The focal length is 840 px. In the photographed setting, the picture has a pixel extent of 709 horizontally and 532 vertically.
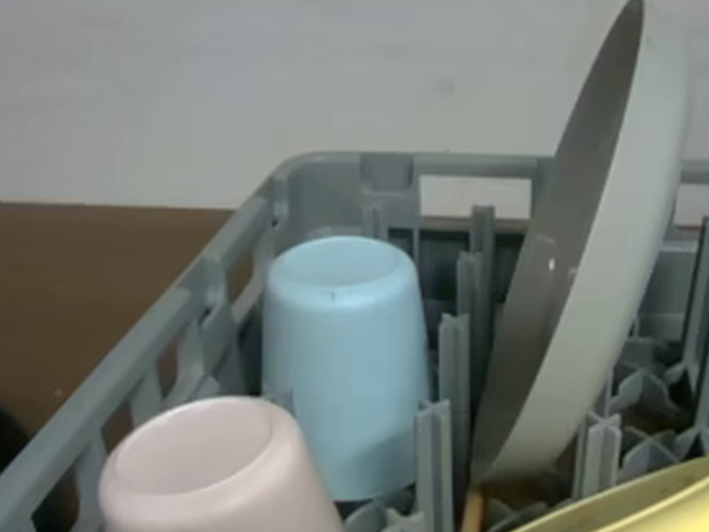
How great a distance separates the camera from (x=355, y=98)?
0.606 m

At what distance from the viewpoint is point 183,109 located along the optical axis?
2.101 ft

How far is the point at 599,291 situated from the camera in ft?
0.729

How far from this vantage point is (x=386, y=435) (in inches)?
12.38

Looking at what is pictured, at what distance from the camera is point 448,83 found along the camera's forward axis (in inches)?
23.08

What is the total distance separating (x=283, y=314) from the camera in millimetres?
303

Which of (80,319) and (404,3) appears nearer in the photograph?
(80,319)

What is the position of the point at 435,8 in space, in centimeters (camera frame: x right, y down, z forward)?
(5.5, -17.3, 56.7)

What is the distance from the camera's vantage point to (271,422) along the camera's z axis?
9.24 inches

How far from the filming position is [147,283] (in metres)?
0.562

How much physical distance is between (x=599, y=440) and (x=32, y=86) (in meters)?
0.554

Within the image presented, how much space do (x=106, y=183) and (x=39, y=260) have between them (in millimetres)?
103

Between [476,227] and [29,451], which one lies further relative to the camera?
[476,227]

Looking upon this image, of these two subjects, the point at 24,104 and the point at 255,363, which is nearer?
the point at 255,363

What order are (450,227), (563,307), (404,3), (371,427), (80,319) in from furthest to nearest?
(404,3) → (80,319) → (450,227) → (371,427) → (563,307)

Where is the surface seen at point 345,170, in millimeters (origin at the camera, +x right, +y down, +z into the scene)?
(-4, -51, 457)

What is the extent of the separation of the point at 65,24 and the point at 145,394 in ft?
1.400

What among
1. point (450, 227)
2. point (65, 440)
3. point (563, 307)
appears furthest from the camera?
point (450, 227)

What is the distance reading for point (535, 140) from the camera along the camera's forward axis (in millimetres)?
589

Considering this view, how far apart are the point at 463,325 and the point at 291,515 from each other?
12.0 cm

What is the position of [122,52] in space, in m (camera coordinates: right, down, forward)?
(-0.170, -0.157, 0.633)

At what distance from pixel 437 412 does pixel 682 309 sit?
8.73 inches

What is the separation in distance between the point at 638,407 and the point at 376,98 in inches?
12.22
